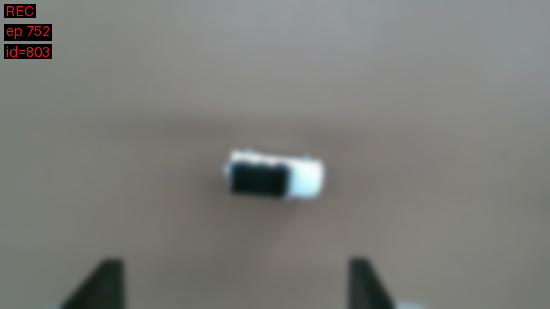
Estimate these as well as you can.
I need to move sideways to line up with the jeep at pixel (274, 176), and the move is 0.03 m right.
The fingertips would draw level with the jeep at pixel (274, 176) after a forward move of 0.33 m.
